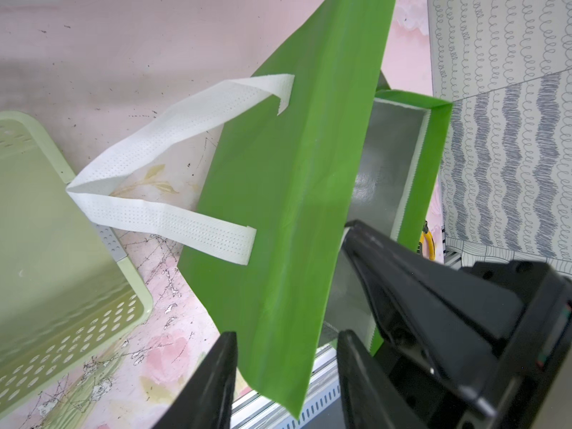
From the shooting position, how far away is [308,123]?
12.9 cm

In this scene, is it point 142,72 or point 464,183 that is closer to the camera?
point 142,72

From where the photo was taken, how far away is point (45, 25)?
0.26 metres

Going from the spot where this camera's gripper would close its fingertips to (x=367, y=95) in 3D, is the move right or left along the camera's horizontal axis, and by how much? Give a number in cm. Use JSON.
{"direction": "right", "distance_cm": 3.8}

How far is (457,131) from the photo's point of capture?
60.4 cm

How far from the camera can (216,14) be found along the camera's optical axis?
332mm

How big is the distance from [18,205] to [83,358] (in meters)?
0.17

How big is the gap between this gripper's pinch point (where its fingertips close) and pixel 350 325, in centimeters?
12.6

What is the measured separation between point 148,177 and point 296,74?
0.815 ft

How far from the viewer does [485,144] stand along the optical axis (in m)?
0.56

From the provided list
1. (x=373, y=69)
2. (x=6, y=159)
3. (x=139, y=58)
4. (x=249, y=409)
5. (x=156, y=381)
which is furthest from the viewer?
(x=249, y=409)

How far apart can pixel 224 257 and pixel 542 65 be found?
68.3 cm

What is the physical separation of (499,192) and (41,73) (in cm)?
82.7

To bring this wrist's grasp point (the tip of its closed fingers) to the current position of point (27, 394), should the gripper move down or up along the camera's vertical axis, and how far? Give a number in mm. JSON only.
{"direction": "down", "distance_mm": 102}

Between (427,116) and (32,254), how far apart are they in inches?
17.48

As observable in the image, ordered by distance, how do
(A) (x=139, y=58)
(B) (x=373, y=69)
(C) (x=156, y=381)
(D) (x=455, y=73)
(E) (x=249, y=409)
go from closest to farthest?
(B) (x=373, y=69)
(A) (x=139, y=58)
(C) (x=156, y=381)
(E) (x=249, y=409)
(D) (x=455, y=73)

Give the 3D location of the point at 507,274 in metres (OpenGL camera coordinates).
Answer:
(0.107, -0.027, -0.115)

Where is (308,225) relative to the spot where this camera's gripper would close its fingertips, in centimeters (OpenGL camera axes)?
(1.0, 4.4, -2.3)

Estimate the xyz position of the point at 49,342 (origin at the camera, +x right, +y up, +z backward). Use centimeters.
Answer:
(-27.3, -13.8, -28.1)

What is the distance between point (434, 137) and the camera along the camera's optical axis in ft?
0.74

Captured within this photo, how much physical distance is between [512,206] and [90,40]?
0.81m

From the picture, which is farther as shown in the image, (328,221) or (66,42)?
(66,42)

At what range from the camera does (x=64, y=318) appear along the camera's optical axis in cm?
29.1

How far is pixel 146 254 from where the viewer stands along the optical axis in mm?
324

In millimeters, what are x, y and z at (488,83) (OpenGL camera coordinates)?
(454, 275, -528)

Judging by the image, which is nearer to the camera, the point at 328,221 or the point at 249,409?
the point at 328,221

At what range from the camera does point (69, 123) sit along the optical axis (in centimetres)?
27.4
